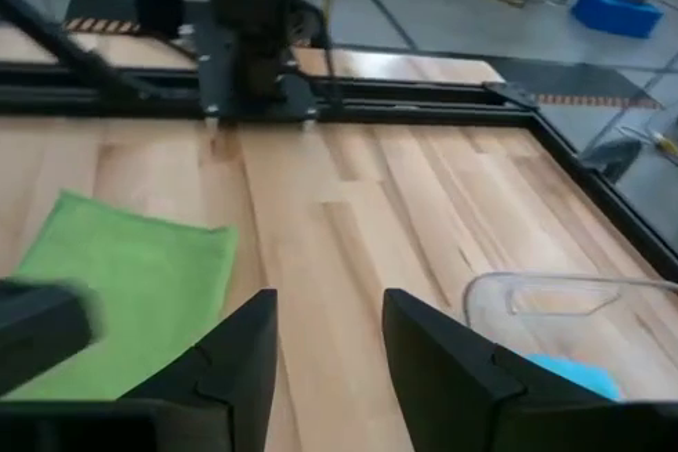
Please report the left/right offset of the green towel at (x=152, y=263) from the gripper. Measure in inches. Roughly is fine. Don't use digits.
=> five inches left
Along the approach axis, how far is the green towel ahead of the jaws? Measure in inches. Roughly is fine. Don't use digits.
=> nine inches
